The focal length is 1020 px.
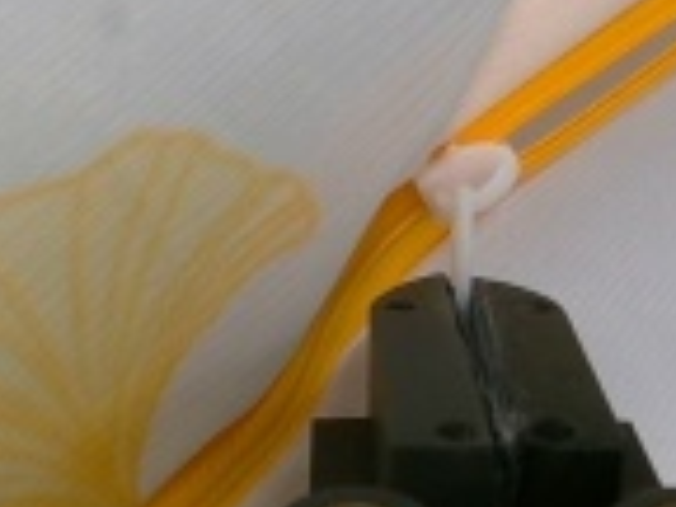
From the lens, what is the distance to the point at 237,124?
127 millimetres

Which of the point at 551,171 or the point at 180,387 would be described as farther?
the point at 551,171

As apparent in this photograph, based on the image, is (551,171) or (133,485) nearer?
(133,485)

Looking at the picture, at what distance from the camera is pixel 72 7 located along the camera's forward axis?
0.121 metres

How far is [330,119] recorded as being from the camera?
0.119 meters

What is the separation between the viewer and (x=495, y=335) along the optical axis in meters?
0.096

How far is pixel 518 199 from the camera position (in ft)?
0.437

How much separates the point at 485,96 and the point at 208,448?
58 mm

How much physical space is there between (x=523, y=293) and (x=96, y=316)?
0.048 m

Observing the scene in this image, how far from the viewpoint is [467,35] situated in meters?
0.137

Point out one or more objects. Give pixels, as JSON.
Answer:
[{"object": "zipper", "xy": [349, 293]}]

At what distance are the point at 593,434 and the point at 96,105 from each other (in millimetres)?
69

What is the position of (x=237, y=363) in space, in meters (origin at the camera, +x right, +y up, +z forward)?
(-0.011, -0.012, 0.111)

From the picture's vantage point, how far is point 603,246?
0.470 feet

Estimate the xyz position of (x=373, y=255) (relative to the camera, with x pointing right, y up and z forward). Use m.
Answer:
(0.004, 0.000, 0.119)

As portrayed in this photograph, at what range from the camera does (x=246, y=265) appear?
0.379 feet
